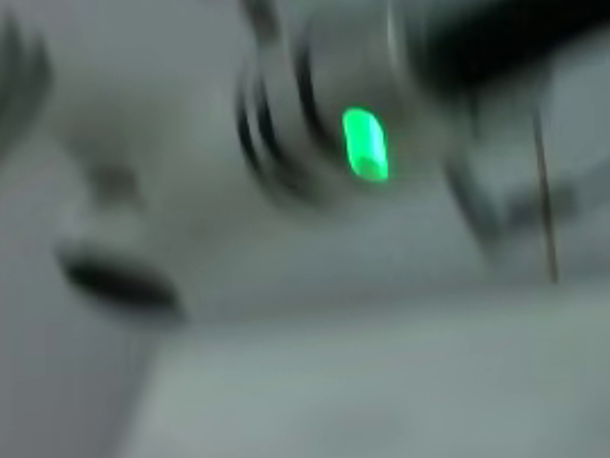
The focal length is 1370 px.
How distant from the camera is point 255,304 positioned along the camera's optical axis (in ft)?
2.41

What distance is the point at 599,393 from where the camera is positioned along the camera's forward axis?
593 millimetres

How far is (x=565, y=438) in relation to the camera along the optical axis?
56.2 cm

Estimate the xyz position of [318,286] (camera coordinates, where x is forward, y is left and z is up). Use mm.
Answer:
(750, -7, -32)

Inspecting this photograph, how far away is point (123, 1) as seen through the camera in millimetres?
724

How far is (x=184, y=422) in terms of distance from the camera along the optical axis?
0.62 m

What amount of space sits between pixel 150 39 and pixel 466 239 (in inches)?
8.05

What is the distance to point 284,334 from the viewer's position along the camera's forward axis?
693 mm

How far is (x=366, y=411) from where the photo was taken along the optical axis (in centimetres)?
60.7

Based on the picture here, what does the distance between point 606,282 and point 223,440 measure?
8.85 inches

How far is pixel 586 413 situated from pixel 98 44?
0.33 meters

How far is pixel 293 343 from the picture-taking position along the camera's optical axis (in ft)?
2.24

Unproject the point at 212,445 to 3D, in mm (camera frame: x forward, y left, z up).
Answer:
(597, 40, -94)

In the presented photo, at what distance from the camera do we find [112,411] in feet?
2.74

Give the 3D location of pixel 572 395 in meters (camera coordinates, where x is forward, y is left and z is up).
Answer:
(0.594, -0.117, -0.073)
